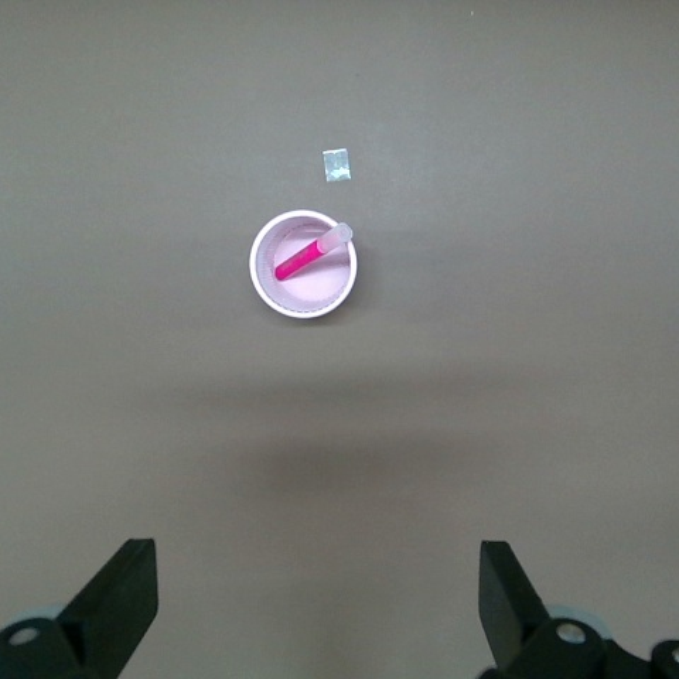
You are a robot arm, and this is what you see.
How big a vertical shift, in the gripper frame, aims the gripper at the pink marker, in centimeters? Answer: up 12.6
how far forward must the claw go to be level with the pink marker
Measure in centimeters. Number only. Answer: 29.7
